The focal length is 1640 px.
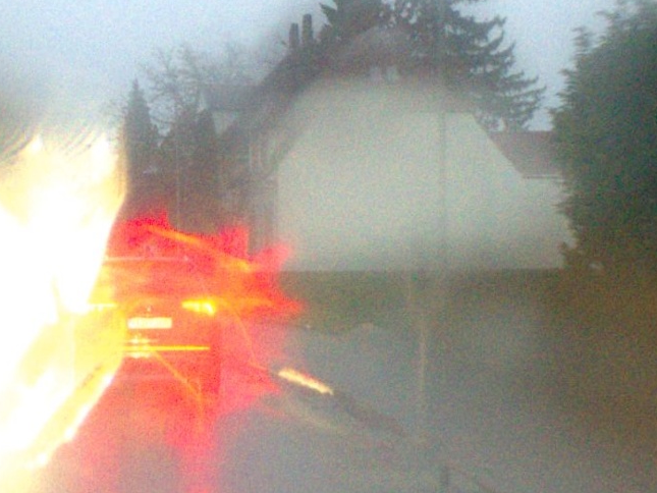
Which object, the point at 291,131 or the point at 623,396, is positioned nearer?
the point at 623,396

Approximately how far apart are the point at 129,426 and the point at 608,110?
6.47 metres

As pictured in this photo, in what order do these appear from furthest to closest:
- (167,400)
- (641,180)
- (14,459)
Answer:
(167,400) → (641,180) → (14,459)

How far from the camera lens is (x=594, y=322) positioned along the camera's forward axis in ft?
60.4

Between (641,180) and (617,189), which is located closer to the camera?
(641,180)

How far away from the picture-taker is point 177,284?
1916cm

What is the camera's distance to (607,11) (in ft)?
54.8

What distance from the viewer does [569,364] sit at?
20.0m

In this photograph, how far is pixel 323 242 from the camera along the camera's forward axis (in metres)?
62.2

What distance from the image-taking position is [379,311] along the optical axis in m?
34.4

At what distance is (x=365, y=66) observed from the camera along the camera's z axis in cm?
6384

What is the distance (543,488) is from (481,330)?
12.4 meters

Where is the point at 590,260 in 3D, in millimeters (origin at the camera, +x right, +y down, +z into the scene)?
(3202, 167, 20348)

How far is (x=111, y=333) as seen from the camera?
62.2 feet

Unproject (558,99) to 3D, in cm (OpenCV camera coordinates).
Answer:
(276, -168, 1998)

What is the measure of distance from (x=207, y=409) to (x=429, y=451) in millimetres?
5358

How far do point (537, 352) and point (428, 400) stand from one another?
3582mm

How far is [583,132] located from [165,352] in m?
5.44

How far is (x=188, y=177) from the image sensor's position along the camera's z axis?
63.6 meters

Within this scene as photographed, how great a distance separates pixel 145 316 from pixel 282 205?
43031mm

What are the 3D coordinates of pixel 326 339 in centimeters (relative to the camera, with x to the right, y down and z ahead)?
(-5, 187, 3459)

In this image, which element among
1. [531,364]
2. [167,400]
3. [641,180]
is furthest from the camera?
[531,364]

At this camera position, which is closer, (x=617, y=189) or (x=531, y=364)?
(x=617, y=189)
